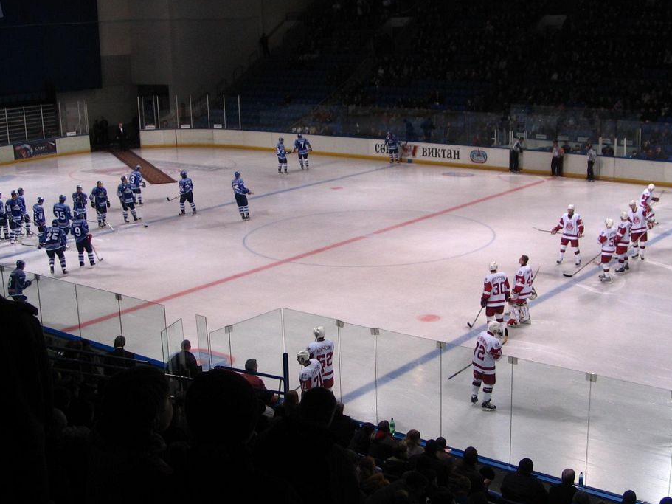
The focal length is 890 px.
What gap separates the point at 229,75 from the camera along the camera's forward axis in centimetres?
3729

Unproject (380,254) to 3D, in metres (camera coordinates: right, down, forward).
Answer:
(0.89, 0.06, 17.49)

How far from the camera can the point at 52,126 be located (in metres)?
33.0

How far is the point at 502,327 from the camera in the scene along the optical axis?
40.6 feet

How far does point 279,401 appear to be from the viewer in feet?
27.6

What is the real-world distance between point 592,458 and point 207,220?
46.9ft

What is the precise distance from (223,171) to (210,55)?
10.0 m

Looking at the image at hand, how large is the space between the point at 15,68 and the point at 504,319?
24729mm

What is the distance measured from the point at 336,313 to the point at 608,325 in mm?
4160

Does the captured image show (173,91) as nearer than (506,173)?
No

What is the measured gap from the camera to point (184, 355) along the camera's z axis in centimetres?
937

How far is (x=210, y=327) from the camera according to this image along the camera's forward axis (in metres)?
13.6

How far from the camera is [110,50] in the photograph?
3538 cm

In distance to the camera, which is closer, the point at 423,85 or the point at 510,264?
the point at 510,264

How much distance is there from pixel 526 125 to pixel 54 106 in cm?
1736

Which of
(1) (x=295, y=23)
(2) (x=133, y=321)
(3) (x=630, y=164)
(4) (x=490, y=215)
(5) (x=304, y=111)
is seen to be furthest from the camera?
(1) (x=295, y=23)

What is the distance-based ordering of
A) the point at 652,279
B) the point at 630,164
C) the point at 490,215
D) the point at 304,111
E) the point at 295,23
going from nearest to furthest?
the point at 652,279, the point at 490,215, the point at 630,164, the point at 304,111, the point at 295,23

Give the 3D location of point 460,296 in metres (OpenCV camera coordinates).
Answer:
(2.07, 0.73, 14.69)

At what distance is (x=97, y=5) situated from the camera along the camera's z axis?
114ft

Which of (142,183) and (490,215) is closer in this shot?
(490,215)

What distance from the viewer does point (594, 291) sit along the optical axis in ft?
49.2

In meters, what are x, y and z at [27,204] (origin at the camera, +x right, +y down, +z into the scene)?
(-7.78, -1.19, 22.91)

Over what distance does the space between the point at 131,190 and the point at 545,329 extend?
37.4ft
